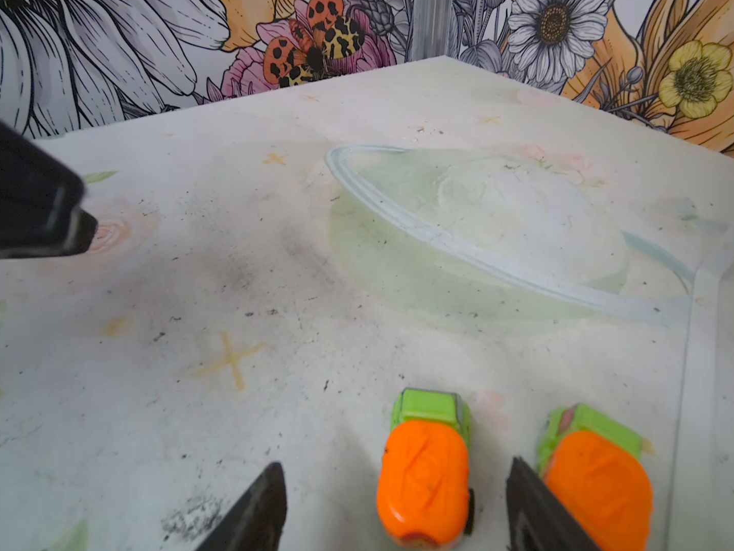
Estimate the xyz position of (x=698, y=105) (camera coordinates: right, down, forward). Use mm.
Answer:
(324, -155, 311)

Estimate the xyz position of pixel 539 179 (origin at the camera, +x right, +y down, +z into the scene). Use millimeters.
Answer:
(139, -71, 264)

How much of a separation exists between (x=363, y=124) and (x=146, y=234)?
8.27 inches

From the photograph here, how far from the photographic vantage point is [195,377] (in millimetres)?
158

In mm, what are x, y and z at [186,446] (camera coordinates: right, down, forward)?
(-68, 61, 137)

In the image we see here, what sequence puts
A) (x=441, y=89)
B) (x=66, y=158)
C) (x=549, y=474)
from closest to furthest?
1. (x=549, y=474)
2. (x=66, y=158)
3. (x=441, y=89)

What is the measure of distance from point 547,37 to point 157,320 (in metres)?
0.496

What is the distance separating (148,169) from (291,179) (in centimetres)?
11.3

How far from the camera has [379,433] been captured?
13.6 cm

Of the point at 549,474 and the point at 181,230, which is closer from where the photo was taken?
the point at 549,474

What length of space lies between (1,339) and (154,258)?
2.78 inches

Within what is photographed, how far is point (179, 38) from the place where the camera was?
395 millimetres

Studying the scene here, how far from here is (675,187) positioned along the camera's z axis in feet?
0.827

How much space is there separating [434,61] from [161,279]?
0.459m

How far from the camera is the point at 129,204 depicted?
10.03 inches

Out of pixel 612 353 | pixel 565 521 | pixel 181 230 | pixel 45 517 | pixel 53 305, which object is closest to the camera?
pixel 565 521

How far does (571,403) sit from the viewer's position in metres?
0.139

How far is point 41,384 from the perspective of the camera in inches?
6.29

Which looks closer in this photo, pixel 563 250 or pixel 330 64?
pixel 563 250

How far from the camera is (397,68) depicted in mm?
469

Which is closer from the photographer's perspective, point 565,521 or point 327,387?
point 565,521

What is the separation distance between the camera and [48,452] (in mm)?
139

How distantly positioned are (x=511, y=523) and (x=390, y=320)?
0.100m
